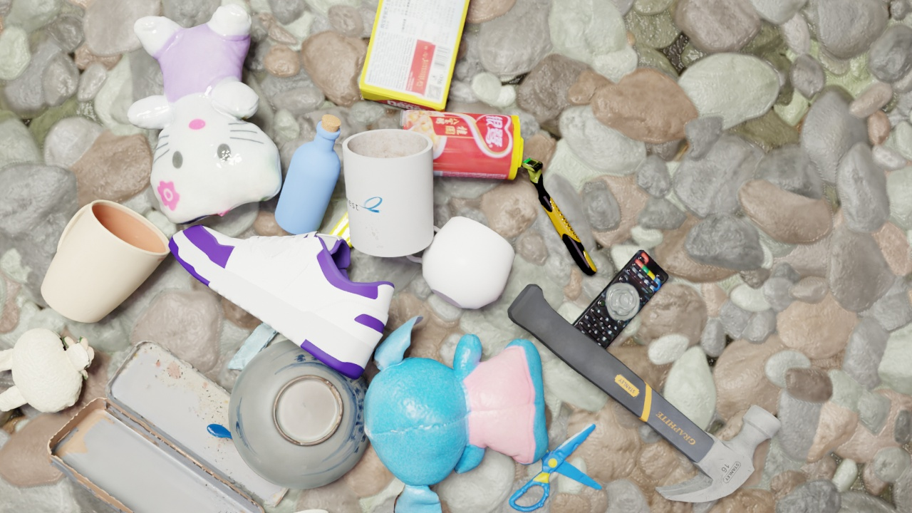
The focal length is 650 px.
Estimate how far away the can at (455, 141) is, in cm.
68.0
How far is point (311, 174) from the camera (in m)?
0.622
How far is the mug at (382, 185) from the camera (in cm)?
63.6
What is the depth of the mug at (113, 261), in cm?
65.6
